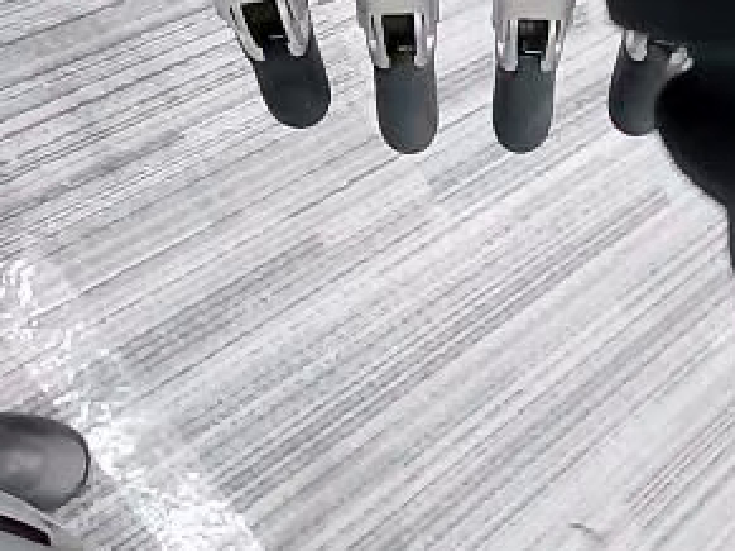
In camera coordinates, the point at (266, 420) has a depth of 23.7 inches.
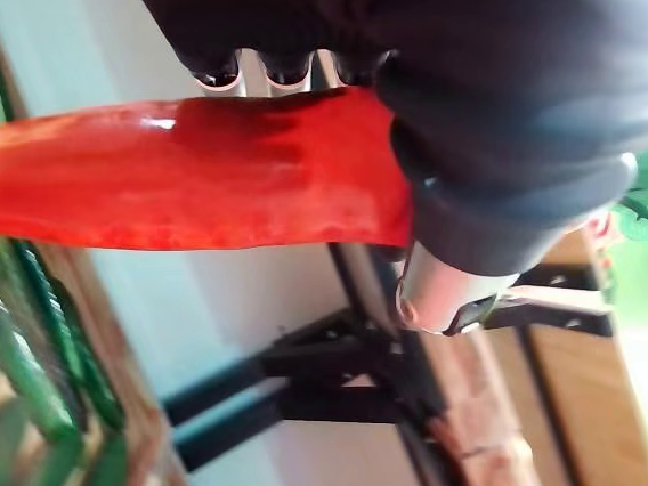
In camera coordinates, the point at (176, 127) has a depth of 4.0 inches.
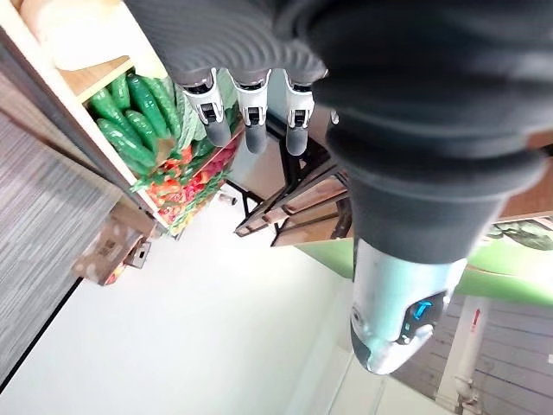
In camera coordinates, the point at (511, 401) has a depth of 62.4 inches.
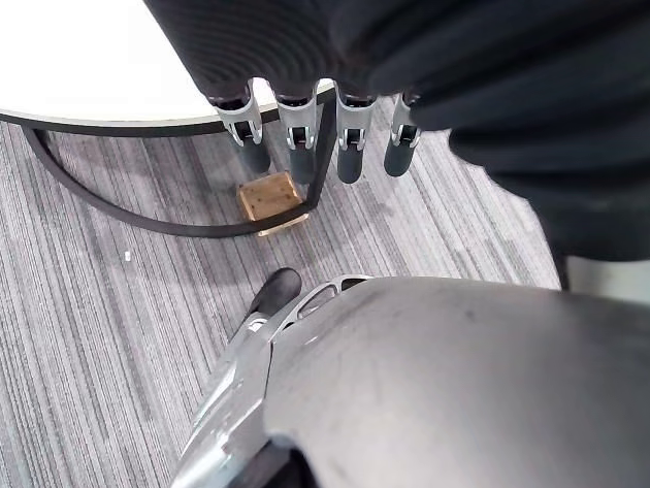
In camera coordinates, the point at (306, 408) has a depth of 5.2 inches.
